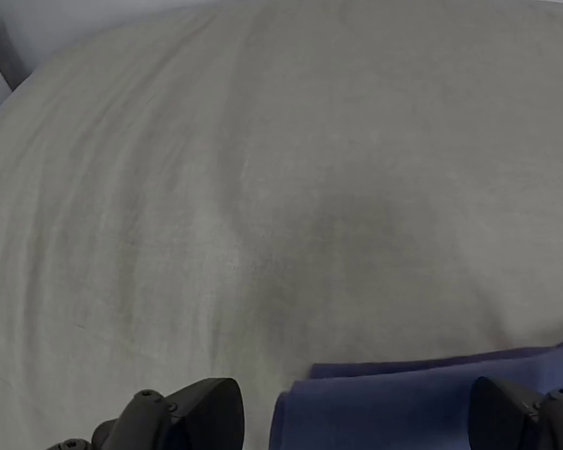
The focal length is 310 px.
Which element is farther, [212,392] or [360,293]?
[360,293]

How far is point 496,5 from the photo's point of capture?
352 mm

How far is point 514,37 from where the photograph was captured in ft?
0.89

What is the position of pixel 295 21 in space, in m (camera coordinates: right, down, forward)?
(0.004, -0.267, 0.355)

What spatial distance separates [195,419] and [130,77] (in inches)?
16.06

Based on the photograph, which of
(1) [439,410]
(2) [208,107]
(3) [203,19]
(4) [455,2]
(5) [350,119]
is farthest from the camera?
(3) [203,19]

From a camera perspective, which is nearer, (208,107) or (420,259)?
(420,259)

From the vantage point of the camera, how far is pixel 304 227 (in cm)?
16.7

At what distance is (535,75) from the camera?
0.22 meters

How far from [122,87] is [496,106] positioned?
16.06 inches

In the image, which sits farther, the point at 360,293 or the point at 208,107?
the point at 208,107

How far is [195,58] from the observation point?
33.6cm

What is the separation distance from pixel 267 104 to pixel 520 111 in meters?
0.21

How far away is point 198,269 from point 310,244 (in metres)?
0.06

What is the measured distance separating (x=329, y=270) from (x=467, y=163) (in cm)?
11.4

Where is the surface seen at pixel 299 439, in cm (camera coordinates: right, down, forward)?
(0.3, 8.3, 10.1)

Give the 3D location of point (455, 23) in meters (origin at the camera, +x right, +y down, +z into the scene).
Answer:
(0.208, -0.272, 0.304)

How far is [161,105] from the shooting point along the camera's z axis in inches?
11.07

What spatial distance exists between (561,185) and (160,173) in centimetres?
28.1

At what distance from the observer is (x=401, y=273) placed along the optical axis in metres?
0.14

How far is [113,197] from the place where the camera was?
22.0 cm

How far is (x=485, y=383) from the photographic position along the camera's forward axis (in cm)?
8.5

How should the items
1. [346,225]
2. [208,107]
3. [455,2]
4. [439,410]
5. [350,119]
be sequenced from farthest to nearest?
[455,2] > [208,107] > [350,119] > [346,225] > [439,410]
